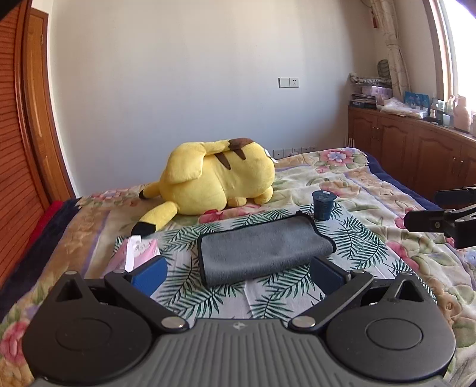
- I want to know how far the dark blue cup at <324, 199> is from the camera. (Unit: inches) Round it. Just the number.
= 21
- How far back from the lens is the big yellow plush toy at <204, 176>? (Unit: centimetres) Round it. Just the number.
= 63
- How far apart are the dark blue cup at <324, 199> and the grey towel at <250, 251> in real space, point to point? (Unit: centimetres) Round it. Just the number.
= 23
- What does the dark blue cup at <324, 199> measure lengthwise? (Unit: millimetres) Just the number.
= 78
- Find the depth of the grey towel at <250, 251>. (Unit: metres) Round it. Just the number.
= 0.46
